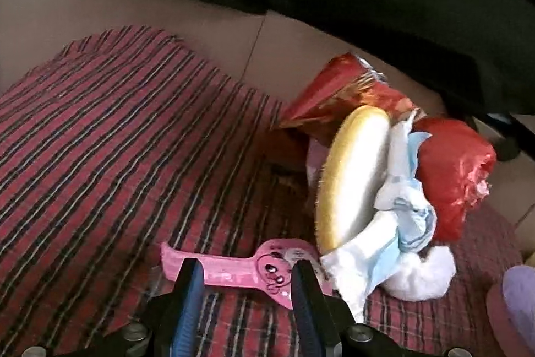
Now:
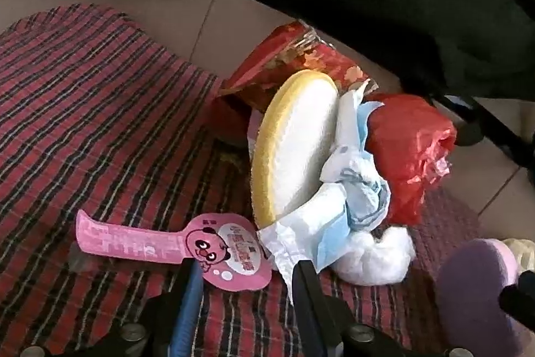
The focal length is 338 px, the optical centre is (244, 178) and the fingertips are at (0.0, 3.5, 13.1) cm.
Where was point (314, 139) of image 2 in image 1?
[369, 171]
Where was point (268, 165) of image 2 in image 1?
[332, 199]
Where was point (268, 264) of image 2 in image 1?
[328, 284]
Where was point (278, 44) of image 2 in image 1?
[333, 76]
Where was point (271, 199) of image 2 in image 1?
[334, 229]
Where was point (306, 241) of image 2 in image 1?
[363, 264]
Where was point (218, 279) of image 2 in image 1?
[284, 299]
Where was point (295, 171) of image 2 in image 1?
[354, 202]
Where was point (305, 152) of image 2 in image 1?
[362, 184]
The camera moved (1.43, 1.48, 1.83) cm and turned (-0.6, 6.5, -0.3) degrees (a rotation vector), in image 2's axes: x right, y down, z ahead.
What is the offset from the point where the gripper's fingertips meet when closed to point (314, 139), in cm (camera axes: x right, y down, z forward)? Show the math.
In image 1: (369, 171)
Lens distortion: small
Without the rotation = (369, 171) rotated by (0.6, -6.5, 0.3) degrees = (327, 168)
Parallax in y = 168 - 139 = 29 px
Pixels from centre = 168 - 178 = -10 px
Depth = (focal length · move down - pixels from centre · move ahead) / parallax = (338 · 1.48 - (-10) · 1.83) / 29 = (500.24 - (-18.3)) / 29 = 518.54 / 29 = 17.9 cm
Right of the camera = (x - centre x) · depth / focal length = (314 - 244) · 17.9 / 338 = 3.7 cm
Down from the camera = (y - centre y) · depth / focal length = (139 - 178) · 17.9 / 338 = -2.1 cm
From the fingertips = (right, down, depth) - fingertips = (3.7, -2.1, 17.9) - (0.0, 3.5, 13.1) = (3.7, -5.6, 4.8) cm
Between the fingers? no
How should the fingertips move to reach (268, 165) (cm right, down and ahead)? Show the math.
In image 1: (332, 199)
Lens distortion: small
Without the rotation = (332, 199) rotated by (0.6, -6.5, 0.3) degrees = (292, 195)
Parallax in y = 195 - 165 = 30 px
Pixels from centre = 195 - 178 = 17 px
Depth = (focal length · move down - pixels from centre · move ahead) / parallax = (338 · 1.48 - 17 · 1.83) / 30 = (500.24 - 31.11) / 30 = 469.13 / 30 = 15.6 cm
Right of the camera = (x - centre x) · depth / focal length = (268 - 244) · 15.6 / 338 = 1.1 cm
Down from the camera = (y - centre y) · depth / focal length = (165 - 178) · 15.6 / 338 = -0.6 cm
From the fingertips = (right, down, depth) - fingertips = (1.1, -0.6, 15.6) - (0.0, 3.5, 13.1) = (1.1, -4.1, 2.5) cm
Between the fingers? no
